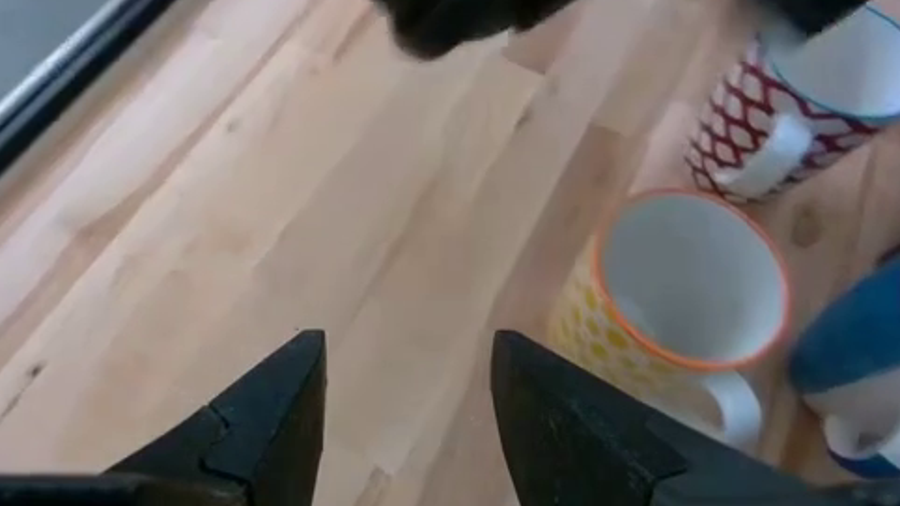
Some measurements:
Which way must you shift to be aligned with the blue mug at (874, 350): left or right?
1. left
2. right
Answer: 2.
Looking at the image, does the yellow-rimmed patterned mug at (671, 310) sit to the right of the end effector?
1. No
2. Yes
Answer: 2.
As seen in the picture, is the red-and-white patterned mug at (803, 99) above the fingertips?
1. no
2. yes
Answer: 2.
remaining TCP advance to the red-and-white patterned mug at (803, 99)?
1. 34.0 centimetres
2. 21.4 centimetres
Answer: 2.
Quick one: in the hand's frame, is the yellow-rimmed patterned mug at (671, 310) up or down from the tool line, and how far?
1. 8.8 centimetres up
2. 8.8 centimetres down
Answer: 2.
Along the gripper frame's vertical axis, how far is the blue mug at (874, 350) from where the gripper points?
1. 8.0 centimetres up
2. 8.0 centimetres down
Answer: 2.
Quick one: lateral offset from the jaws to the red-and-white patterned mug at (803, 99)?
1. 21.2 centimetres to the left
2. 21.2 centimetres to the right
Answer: 2.
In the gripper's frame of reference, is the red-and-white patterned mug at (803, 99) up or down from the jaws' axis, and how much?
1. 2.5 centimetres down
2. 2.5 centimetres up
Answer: 2.
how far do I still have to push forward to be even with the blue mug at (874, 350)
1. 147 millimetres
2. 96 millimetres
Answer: 1.
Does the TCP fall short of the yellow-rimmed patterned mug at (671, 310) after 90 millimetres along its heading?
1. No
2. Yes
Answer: 2.
